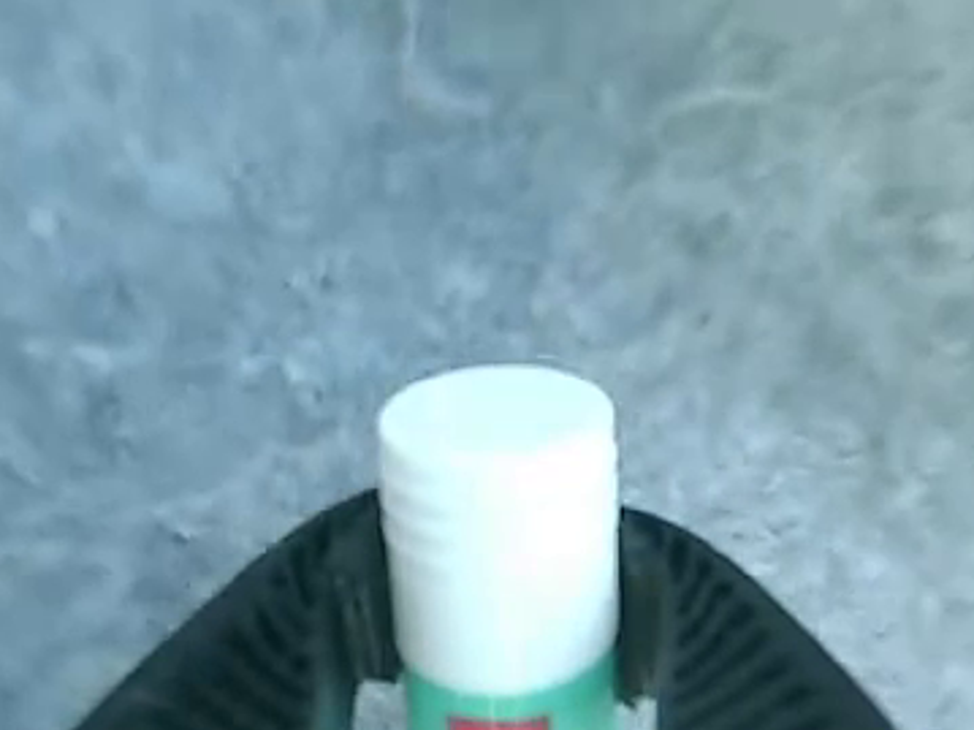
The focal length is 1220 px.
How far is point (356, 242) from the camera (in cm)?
16.4
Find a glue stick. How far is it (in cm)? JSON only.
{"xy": [497, 454], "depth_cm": 11.0}
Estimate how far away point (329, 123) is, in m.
0.16
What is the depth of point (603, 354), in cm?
16.9
